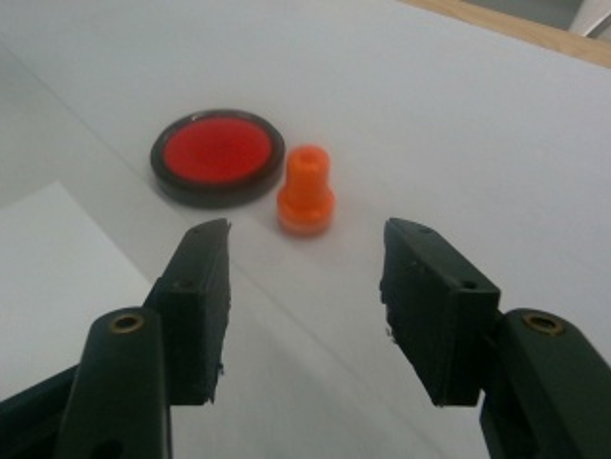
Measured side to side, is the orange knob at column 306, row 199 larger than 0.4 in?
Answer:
Yes.
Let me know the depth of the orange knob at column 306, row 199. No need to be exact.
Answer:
Roughly 18 cm.
